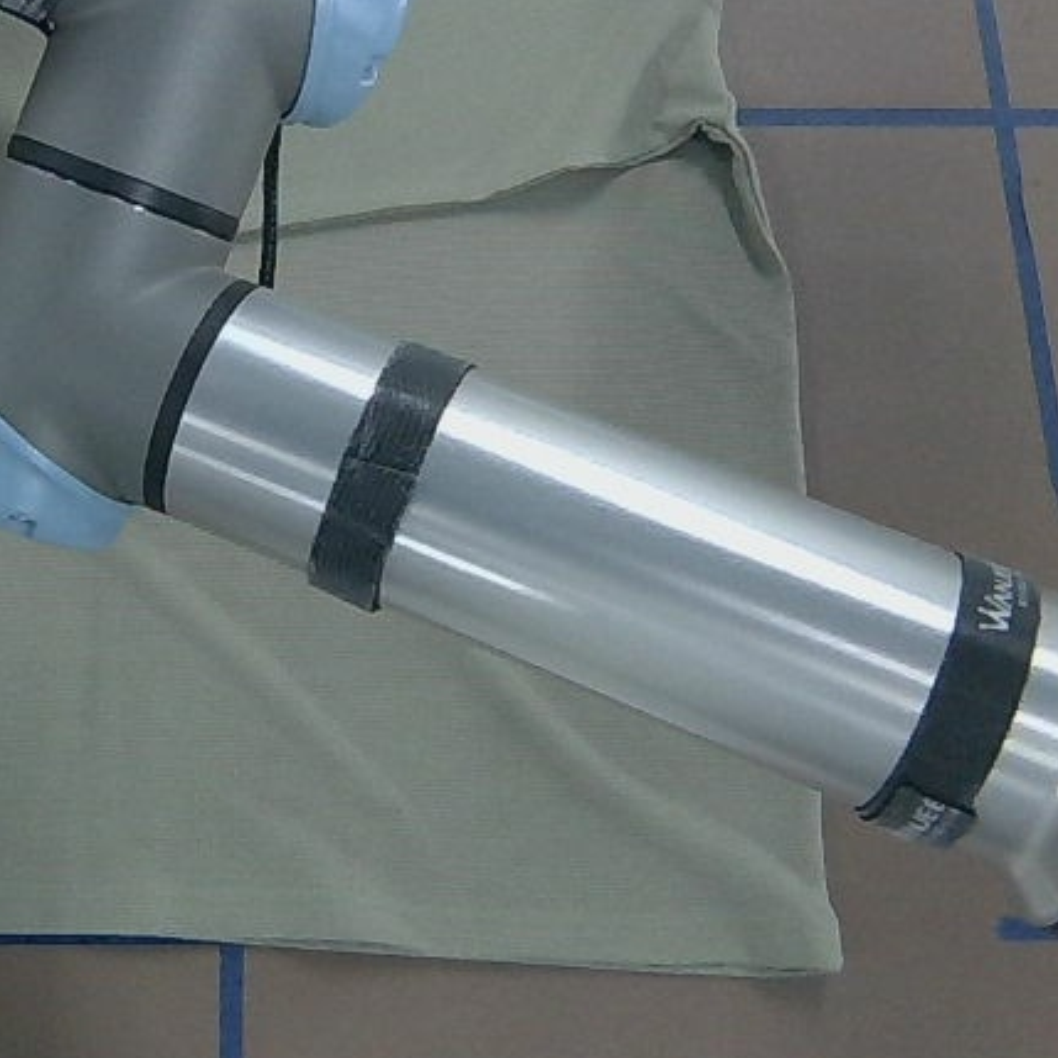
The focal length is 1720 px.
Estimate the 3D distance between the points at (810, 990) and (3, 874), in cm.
35.6
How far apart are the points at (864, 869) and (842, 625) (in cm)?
37.3
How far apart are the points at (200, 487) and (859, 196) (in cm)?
52.0
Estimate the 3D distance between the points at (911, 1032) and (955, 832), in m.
0.345
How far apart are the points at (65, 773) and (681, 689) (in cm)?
39.2
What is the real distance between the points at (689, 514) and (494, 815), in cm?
35.0
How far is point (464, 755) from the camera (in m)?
0.783
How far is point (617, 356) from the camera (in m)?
0.851
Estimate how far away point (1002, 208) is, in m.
0.888
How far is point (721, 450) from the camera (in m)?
0.834
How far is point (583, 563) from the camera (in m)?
0.466
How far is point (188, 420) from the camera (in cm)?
49.1
